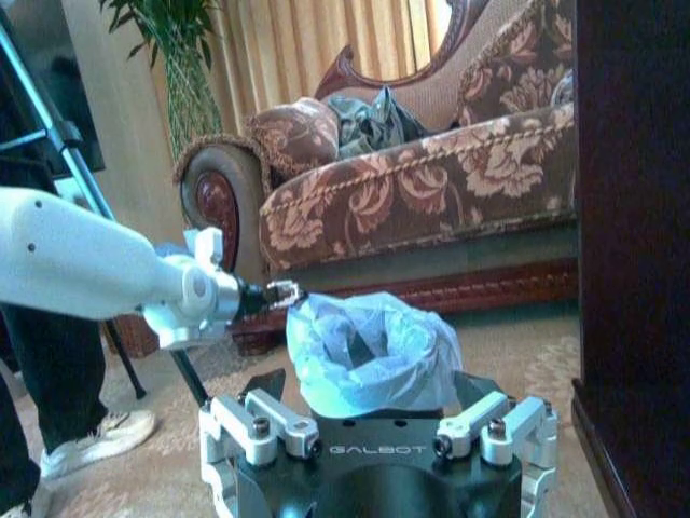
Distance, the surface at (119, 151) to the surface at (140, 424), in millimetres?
2023 mm

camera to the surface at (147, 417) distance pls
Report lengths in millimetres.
1039 mm

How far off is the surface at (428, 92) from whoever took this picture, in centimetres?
176.2 cm

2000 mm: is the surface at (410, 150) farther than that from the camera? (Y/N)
N

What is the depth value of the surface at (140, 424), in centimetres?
102.5 cm

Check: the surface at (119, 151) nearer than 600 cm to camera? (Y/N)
Y

